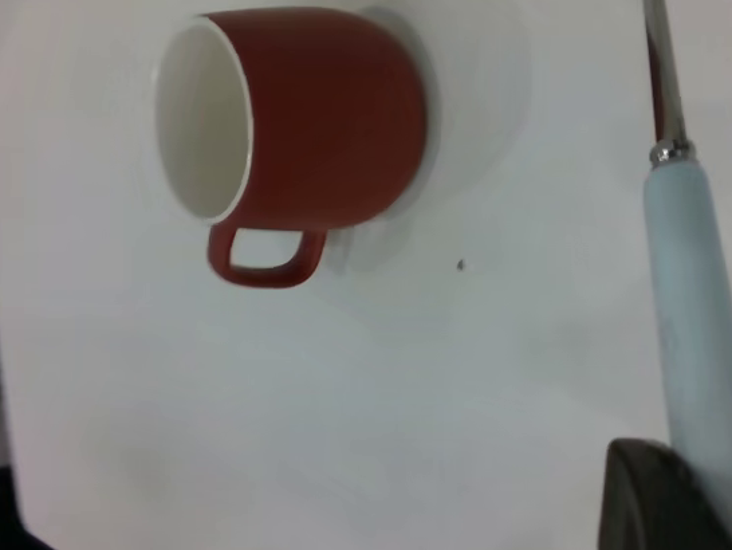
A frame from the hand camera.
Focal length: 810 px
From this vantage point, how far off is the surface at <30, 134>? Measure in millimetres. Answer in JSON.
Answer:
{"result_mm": 721}
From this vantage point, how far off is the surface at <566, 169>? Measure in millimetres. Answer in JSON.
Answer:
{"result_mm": 296}
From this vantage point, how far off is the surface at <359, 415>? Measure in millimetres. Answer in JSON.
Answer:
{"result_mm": 408}
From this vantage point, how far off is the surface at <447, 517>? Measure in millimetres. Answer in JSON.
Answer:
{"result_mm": 368}
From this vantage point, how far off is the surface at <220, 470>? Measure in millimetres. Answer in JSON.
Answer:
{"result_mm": 525}
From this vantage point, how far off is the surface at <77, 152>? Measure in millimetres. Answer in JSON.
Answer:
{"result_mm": 645}
